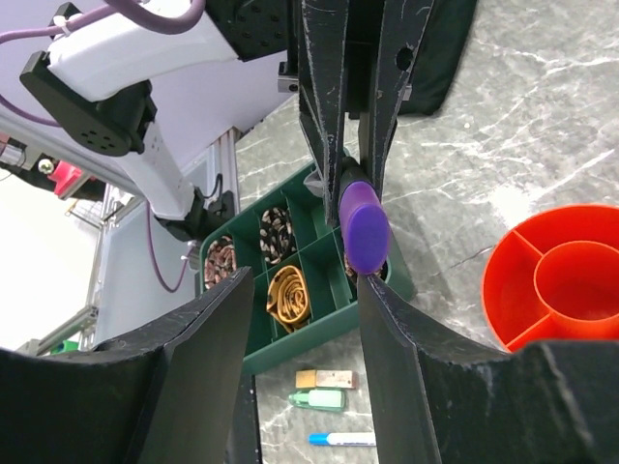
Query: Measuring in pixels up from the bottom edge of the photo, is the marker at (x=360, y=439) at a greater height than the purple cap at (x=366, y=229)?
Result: No
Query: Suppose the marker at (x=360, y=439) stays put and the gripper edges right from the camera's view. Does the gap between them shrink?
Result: Yes
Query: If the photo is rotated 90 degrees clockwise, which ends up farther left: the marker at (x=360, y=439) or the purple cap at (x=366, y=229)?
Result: The marker
